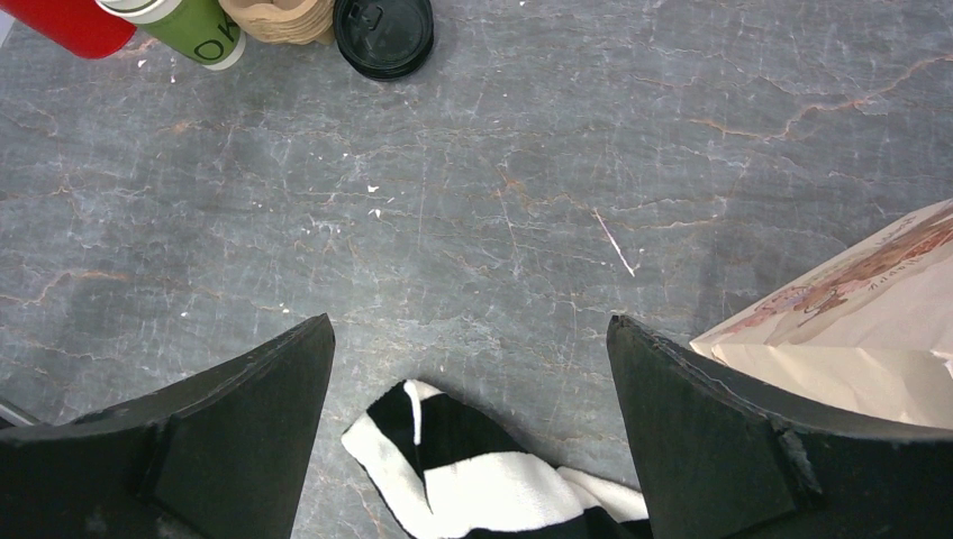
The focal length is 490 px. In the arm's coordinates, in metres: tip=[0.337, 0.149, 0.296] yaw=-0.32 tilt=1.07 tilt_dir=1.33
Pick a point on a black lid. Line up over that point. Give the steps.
Black lid: at (382, 27)
Where the gripper would land: (520, 346)
Offset right in the image ≈ -0.122 m
Offset up in the image ≈ 0.296 m
Image right, in the arm's axes = (cos(yaw), sin(yaw)) = (cos(-0.32), sin(-0.32)) = (0.949, -0.315)
Image up, in the arm's axes = (-sin(yaw), cos(yaw)) = (0.315, 0.949)
Move = offset right × image right + offset up × image up = -0.122 × (0.949, -0.315) + 0.296 × (0.315, 0.949) = (-0.023, 0.319) m
New position = tip + move = (0.337, 0.149) + (-0.023, 0.319) = (0.314, 0.468) m
Length of the move = √((-0.023)² + 0.319²) = 0.320 m
Lined up to begin with (within 0.02 m)? 0.320 ≥ 0.02, so no
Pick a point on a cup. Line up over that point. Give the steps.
Cup: at (190, 23)
Where the gripper would land: (520, 346)
Offset right in the image ≈ -0.283 m
Offset up in the image ≈ 0.283 m
Image right, in the arm's axes = (cos(yaw), sin(yaw)) = (cos(-0.32), sin(-0.32)) = (0.949, -0.315)
Image up, in the arm's axes = (-sin(yaw), cos(yaw)) = (0.315, 0.949)
Move = offset right × image right + offset up × image up = -0.283 × (0.949, -0.315) + 0.283 × (0.315, 0.949) = (-0.179, 0.358) m
New position = tip + move = (0.337, 0.149) + (-0.179, 0.358) = (0.158, 0.507) m
Length of the move = √((-0.179)² + 0.358²) = 0.400 m
Lined up to begin with (within 0.02 m)? 0.400 ≥ 0.02, so no
